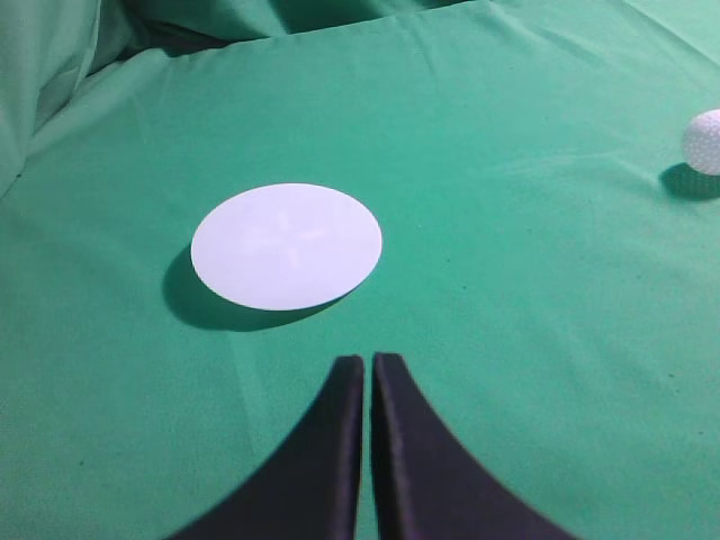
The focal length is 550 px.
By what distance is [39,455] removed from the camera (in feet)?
0.87

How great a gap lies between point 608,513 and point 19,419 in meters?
0.28

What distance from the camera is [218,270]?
330mm

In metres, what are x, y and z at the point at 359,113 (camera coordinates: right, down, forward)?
(-0.001, -0.121, 0.488)

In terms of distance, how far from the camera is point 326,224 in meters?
0.36

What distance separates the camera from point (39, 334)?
32.4cm

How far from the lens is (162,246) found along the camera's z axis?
37.4 cm

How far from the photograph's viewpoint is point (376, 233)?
35.2 centimetres

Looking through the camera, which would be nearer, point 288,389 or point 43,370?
point 288,389

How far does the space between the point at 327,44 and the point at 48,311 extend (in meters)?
0.42

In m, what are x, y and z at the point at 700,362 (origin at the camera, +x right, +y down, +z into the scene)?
(0.155, 0.051, 0.255)

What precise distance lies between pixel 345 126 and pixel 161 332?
241 millimetres

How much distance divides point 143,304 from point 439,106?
0.29 meters

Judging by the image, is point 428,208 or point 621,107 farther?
point 621,107

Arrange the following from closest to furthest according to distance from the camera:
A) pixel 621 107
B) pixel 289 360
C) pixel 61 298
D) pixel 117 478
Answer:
pixel 117 478 → pixel 289 360 → pixel 61 298 → pixel 621 107

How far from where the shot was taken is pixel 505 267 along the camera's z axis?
31.7cm

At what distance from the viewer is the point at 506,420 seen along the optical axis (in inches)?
9.70
